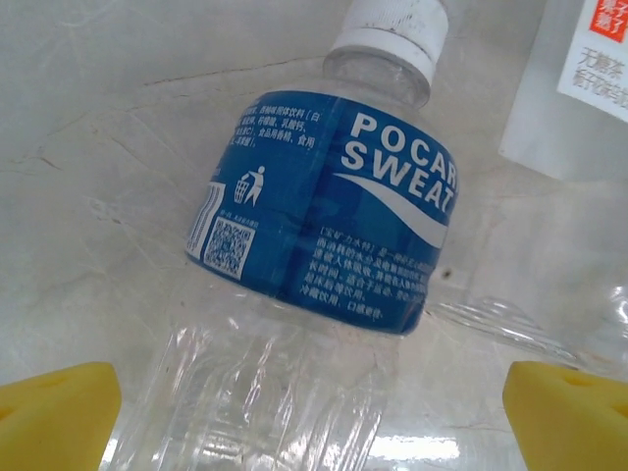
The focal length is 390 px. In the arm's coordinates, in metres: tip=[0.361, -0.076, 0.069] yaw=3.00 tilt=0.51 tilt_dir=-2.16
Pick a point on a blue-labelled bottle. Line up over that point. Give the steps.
Blue-labelled bottle: pixel (326, 211)
Going straight down, the gripper lands at: (278, 331)
Offset right in the picture ≈ 0.001 m
Offset up in the picture ≈ 0.041 m
Picture right, in the arm's axes = (cos(yaw), sin(yaw)) = (cos(3.00), sin(3.00)) = (-0.990, 0.141)
Picture up, in the arm's axes = (-sin(yaw), cos(yaw)) = (-0.141, -0.990)
Move = offset right * picture right + offset up * picture up = 0.001 * (-0.990, 0.141) + 0.041 * (-0.141, -0.990) = (-0.007, -0.040) m
Target = tip + move = (0.361, -0.076) + (-0.007, -0.040) = (0.354, -0.116) m
Length of the move = sqrt((-0.007)^2 + (-0.040)^2) = 0.041 m
Lined up already (within 0.02 m)? 0.041 >= 0.02, so no
